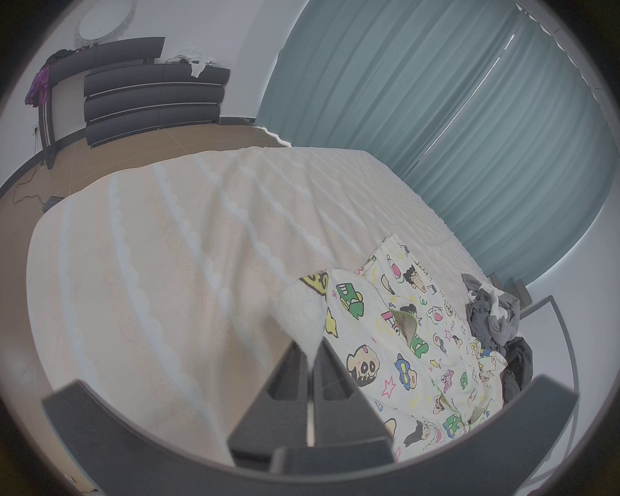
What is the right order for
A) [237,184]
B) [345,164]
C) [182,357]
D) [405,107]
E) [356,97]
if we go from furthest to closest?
[356,97]
[405,107]
[345,164]
[237,184]
[182,357]

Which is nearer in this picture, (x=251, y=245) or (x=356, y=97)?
(x=251, y=245)

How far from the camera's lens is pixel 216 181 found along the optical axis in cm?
23.4

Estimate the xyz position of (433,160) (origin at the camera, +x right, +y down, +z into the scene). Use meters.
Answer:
(0.933, -0.658, 0.988)

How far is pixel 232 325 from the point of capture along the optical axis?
134 mm

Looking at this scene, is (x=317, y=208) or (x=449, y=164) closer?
(x=317, y=208)

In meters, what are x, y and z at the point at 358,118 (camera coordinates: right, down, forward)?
(0.403, -1.065, 1.138)

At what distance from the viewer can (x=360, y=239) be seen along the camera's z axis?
12.31 inches

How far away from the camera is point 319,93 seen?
45.69 inches

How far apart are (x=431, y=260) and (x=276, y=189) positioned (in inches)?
18.46

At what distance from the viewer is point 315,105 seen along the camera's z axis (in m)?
1.247

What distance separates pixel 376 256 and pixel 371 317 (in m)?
0.143

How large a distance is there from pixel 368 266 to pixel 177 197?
0.988 ft

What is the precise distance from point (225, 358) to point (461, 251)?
1118 millimetres

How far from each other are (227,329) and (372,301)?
16.5 cm

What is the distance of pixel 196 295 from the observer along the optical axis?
13.4cm

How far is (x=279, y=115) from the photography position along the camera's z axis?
1.465 meters

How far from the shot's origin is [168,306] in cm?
11.6

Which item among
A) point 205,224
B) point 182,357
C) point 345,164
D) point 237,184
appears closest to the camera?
point 182,357

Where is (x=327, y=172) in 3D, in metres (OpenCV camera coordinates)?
(0.051, -0.213, 0.451)

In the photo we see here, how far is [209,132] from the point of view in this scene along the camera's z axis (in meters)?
1.168

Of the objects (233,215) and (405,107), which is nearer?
(233,215)

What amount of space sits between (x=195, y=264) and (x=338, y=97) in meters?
1.656
